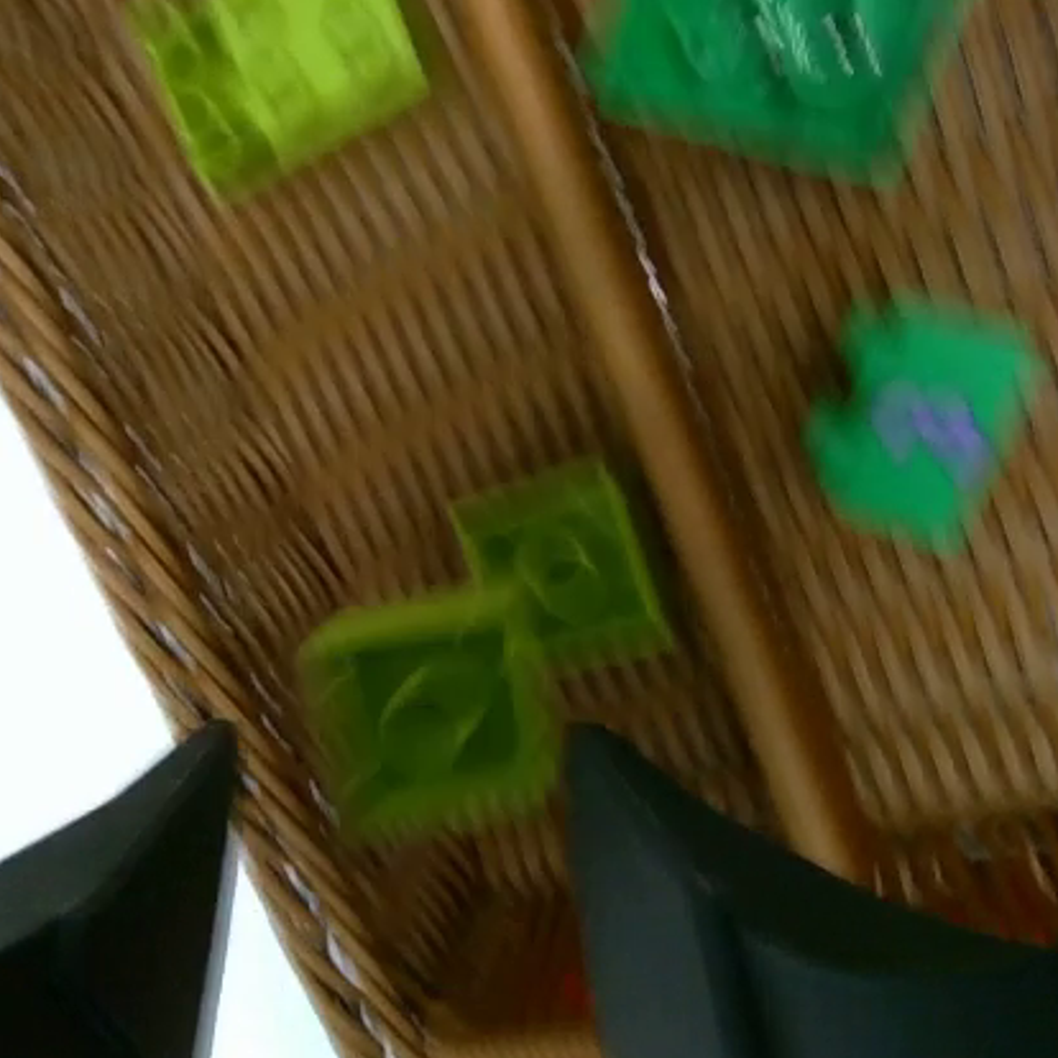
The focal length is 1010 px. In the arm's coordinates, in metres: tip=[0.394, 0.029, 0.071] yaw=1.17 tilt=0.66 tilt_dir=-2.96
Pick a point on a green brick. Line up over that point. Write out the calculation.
Green brick: at (790, 67)
Going straight down, the gripper lands at: (486, 655)
Offset right in the picture: about 0.042 m
Offset up in the picture: about 0.095 m
Picture right, in the arm's axes = (cos(yaw), sin(yaw)) = (cos(1.17), sin(1.17)) = (0.390, 0.921)
Picture up, in the arm's axes = (-sin(yaw), cos(yaw)) = (-0.921, 0.390)
Move = offset right * picture right + offset up * picture up = 0.042 * (0.390, 0.921) + 0.095 * (-0.921, 0.390) = (-0.071, 0.076) m
New position = tip + move = (0.394, 0.029) + (-0.071, 0.076) = (0.323, 0.105) m
Distance to move = sqrt((-0.071)^2 + 0.076^2) = 0.104 m
Already lined up (within 0.02 m)? 0.104 >= 0.02, so no
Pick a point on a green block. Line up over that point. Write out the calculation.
Green block: at (428, 688)
Going straight down, the gripper lands at: (486, 655)
Offset right in the picture: about -0.012 m
Offset up in the picture: about -0.008 m
Picture right, in the arm's axes = (cos(yaw), sin(yaw)) = (cos(1.17), sin(1.17)) = (0.390, 0.921)
Picture up, in the arm's axes = (-sin(yaw), cos(yaw)) = (-0.921, 0.390)
Move = offset right * picture right + offset up * picture up = -0.012 * (0.390, 0.921) + (-0.008) * (-0.921, 0.390) = (0.003, -0.014) m
New position = tip + move = (0.394, 0.029) + (0.003, -0.014) = (0.397, 0.015) m
Distance to move = sqrt(0.003^2 + (-0.014)^2) = 0.014 m
Already lined up (within 0.02 m)? 0.014 < 0.02, so yes
